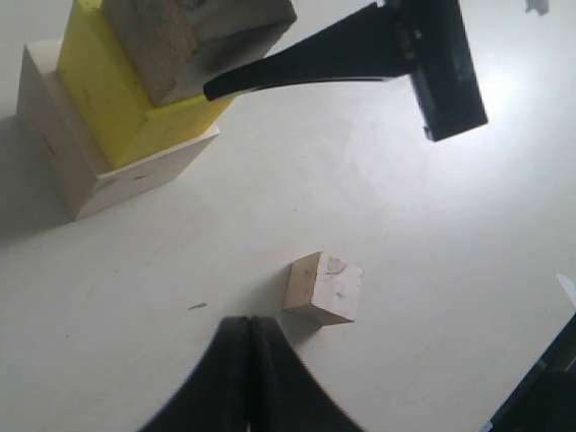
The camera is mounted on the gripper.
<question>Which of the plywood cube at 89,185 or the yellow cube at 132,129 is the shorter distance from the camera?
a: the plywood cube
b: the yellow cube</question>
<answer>b</answer>
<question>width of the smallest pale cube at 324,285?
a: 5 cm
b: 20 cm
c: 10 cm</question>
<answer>a</answer>
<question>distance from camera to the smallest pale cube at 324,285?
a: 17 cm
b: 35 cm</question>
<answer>b</answer>
